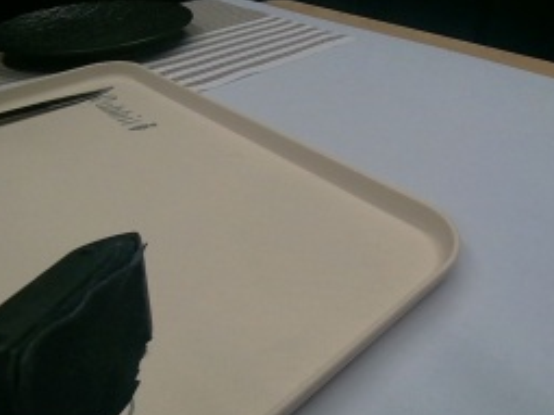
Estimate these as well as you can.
[request] From this vantage point, how far off is pixel 505,185? Tell me briefly.
[reply] The camera's distance to pixel 505,185 comes out to 26.6 cm.
[request] Determine whether pixel 539,313 is located at a distance greater than 30 cm from the camera. Yes or no?
[reply] No
[request] what depth is pixel 533,131 at
Tell me briefly.
[reply] The camera is separated from pixel 533,131 by 31.7 cm.
[request] Work out how far pixel 213,142 is from pixel 505,185. Answer in a sentence.
[reply] Measured in 3D, the distance from pixel 213,142 to pixel 505,185 is 19.0 cm.
[request] Which one is closer up, pixel 381,403 or pixel 105,329? Answer in a sentence.
[reply] Of pixel 381,403 and pixel 105,329, the camera is closer to pixel 105,329.
[request] If I'm looking through this camera, how far away is pixel 213,142? Answer in a sentence.
[reply] The estimated depth of pixel 213,142 from the camera is 33.0 cm.
